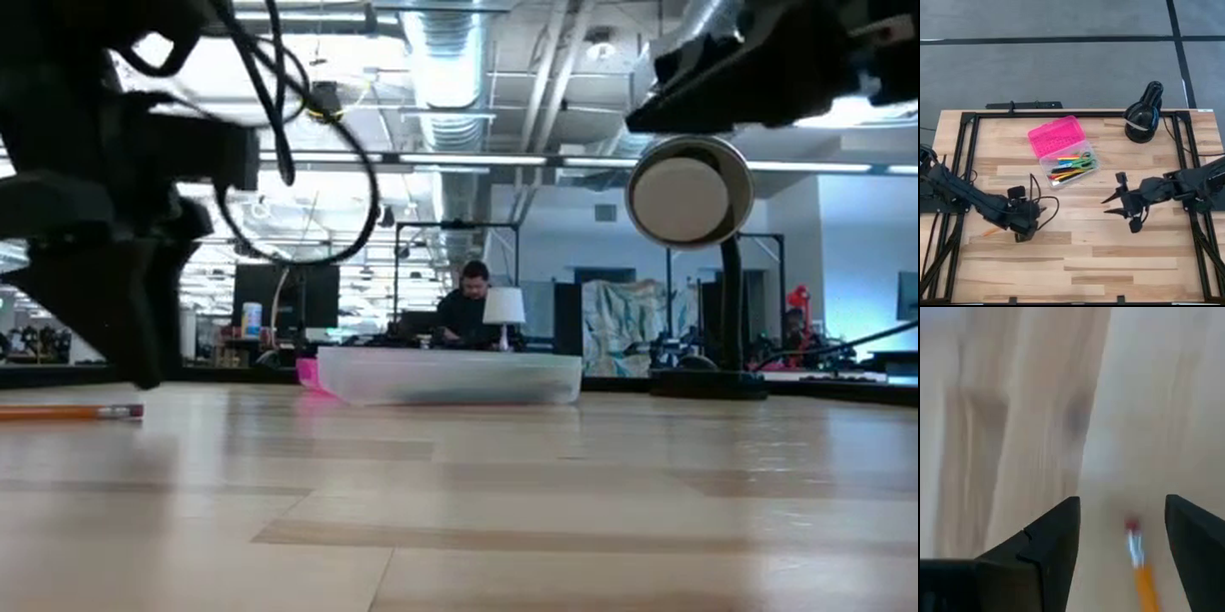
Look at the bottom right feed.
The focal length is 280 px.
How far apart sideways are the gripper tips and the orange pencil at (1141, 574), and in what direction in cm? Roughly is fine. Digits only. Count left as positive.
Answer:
-1
